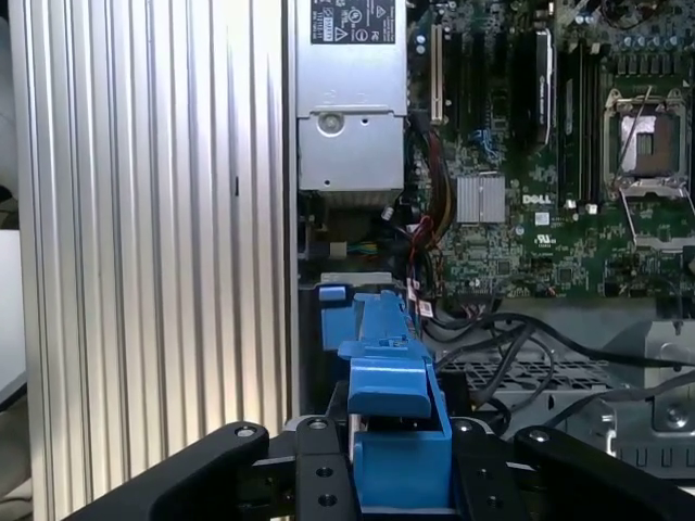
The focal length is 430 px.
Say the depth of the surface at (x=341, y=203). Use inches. Around 13 in.
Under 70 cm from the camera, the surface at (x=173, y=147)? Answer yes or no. Yes.
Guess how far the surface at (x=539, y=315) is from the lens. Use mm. Around 414 mm.
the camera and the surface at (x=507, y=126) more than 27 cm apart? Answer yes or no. Yes.
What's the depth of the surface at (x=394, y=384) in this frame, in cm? Around 10 cm.
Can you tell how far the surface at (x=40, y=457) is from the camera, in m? Around 0.42 m.
